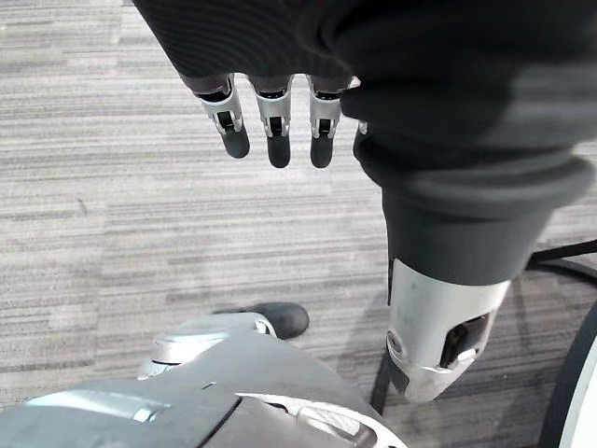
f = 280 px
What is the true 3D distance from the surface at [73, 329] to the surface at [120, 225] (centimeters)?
around 19.9 cm
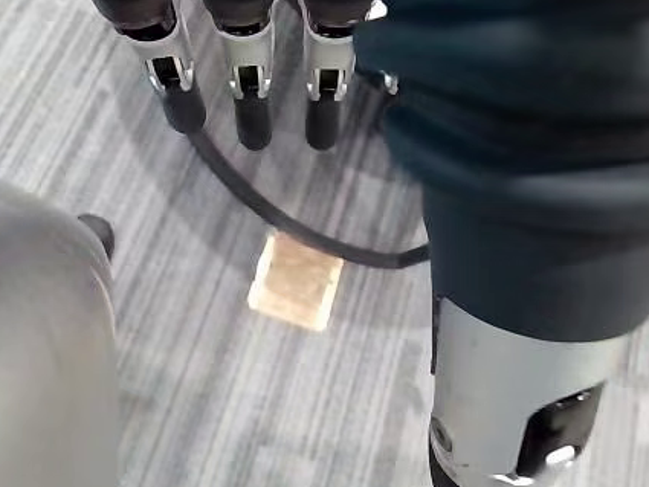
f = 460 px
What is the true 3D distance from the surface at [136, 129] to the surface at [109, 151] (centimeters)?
around 4.7 cm
